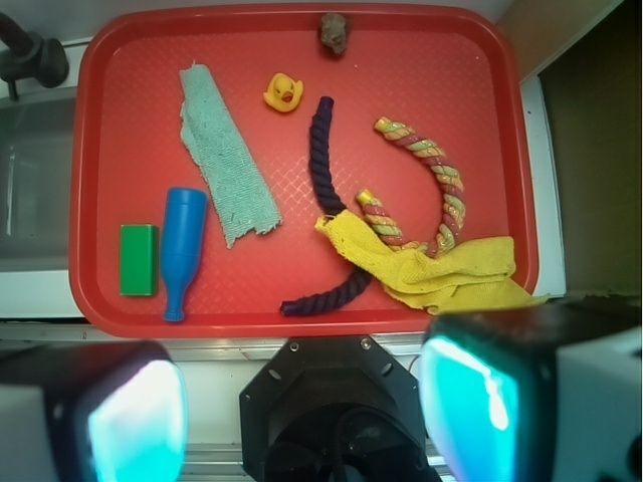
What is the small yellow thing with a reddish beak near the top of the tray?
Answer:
A toy duck
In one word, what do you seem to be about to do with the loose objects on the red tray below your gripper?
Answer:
Picking
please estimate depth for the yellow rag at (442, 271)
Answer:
Close to 0.277 m.
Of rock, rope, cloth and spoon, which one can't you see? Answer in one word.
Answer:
Spoon
